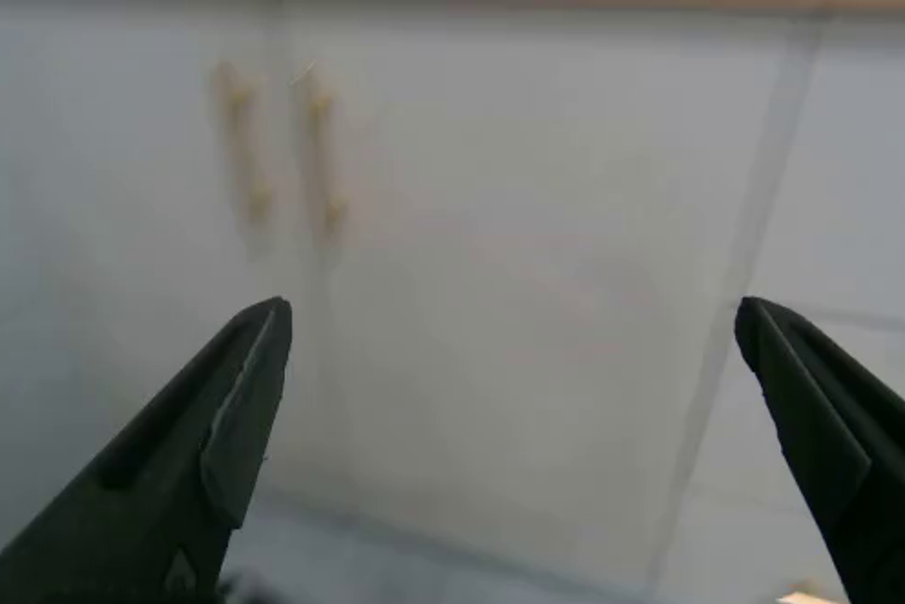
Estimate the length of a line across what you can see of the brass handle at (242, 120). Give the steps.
Physical span ≈ 16.2 cm
Edges: (231, 64), (262, 218)
Span in pixels = √((262 - 231)² + (218 - 64)²) = 157 px
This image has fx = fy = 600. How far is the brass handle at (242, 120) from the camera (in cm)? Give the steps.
Distance from the camera = focal length × physical span / span in pixels = 600 × 16.2 / 157 = 61.9 cm
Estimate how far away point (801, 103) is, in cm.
43.0
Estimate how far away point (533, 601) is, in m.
0.865
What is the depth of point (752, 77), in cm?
43.2
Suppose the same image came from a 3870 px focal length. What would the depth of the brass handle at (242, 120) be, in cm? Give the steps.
Distance from the camera = focal length × physical span / span in pixels = 3870 × 16.2 / 157 = 399.3 cm
